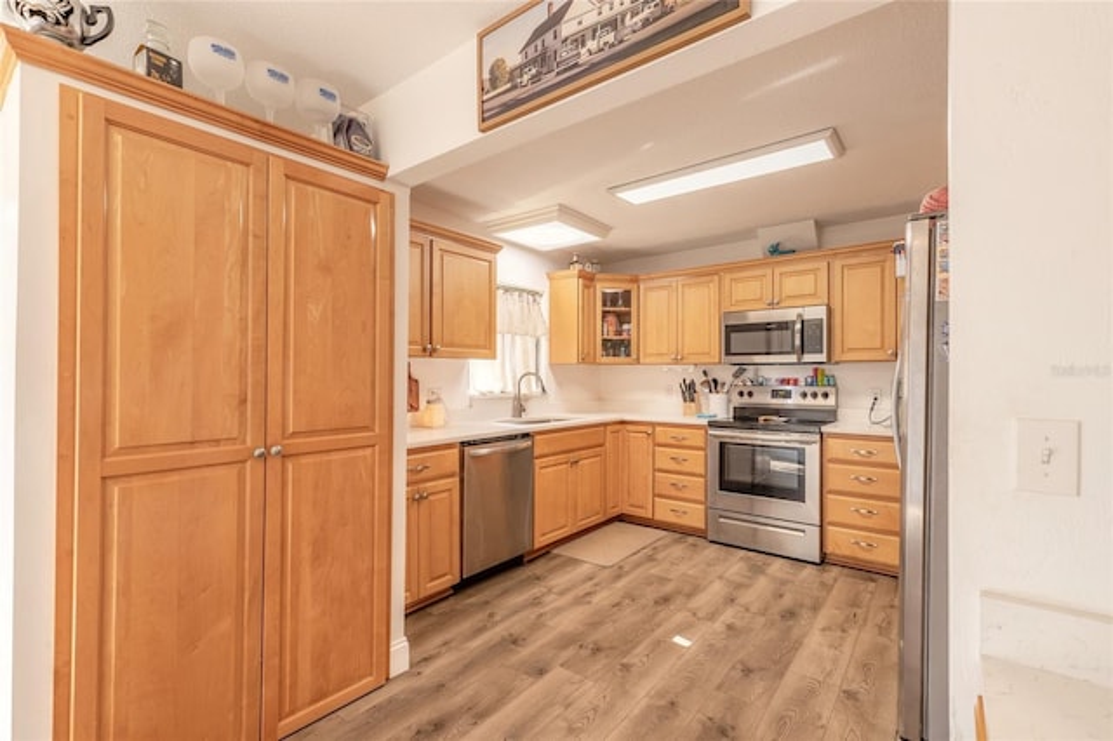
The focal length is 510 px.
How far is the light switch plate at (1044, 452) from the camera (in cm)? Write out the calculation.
Edge pixels: (1048, 419), (1048, 495)
Real size ≈ 12.5 cm
Apparent size = 495 - 419 = 76 px
Depth = focal length * real size / apparent size = 510 * 12.5 / 76 = 83.9 cm
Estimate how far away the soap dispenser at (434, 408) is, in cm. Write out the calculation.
Edge pixels: (432, 389), (432, 428)
Real size ≈ 26.8 cm
Apparent size = 428 - 389 = 39 px
Depth = focal length * real size / apparent size = 510 * 26.8 / 39 = 350.5 cm
